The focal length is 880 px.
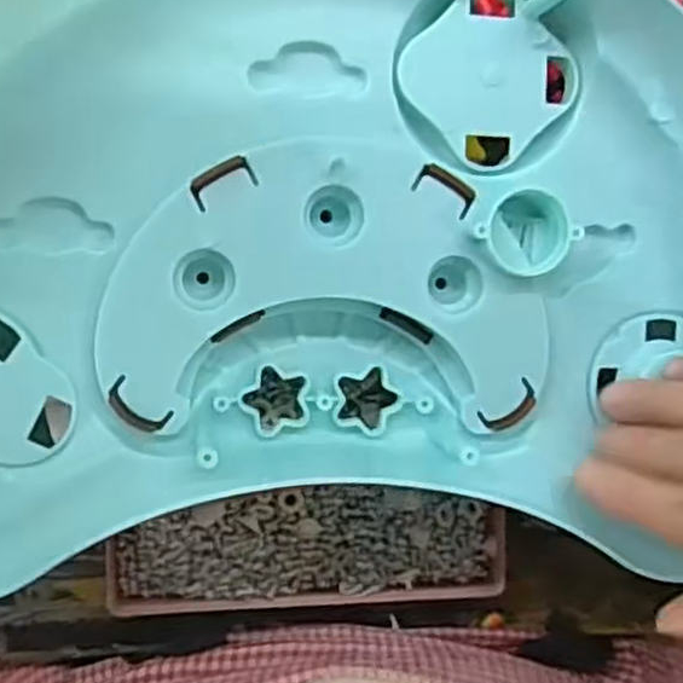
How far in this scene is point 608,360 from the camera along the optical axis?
1.104ft

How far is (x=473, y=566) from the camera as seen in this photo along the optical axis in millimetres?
374

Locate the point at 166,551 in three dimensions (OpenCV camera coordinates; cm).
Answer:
(-6.9, 8.2, 34.7)

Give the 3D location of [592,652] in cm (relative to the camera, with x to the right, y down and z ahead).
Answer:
(10.8, 13.3, 39.0)

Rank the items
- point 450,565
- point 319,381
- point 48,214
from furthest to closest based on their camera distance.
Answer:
point 450,565
point 319,381
point 48,214

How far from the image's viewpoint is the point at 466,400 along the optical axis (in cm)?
32.5

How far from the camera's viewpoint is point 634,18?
30.3 cm

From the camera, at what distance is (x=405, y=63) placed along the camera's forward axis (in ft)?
1.018

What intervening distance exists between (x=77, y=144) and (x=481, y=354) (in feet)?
0.526

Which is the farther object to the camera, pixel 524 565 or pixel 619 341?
pixel 524 565

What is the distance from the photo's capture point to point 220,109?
301 mm

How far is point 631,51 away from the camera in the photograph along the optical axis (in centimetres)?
30.9

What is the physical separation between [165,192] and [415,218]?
0.290 ft

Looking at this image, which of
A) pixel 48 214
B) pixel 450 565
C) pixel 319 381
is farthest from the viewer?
pixel 450 565

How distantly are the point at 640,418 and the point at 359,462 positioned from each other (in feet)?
0.326

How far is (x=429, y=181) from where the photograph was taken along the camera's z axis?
31.2cm

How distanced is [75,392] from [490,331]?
149 millimetres

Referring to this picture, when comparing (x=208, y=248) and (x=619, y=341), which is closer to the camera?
(x=208, y=248)

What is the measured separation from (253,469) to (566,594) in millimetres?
161

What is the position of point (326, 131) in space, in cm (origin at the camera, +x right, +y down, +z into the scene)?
(-0.5, -7.5, 30.9)

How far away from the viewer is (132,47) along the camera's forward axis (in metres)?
0.285

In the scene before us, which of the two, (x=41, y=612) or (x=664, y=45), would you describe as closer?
(x=664, y=45)

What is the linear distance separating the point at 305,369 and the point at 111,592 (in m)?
0.121
